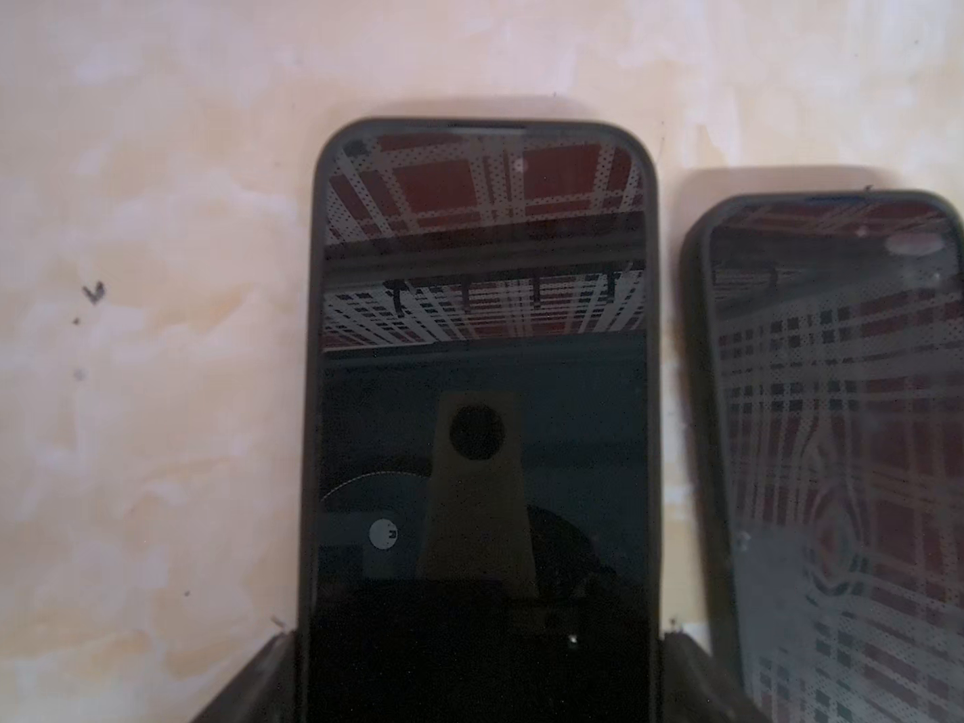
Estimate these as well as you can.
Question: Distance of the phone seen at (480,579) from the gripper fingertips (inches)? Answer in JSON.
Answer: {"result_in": 0.7}

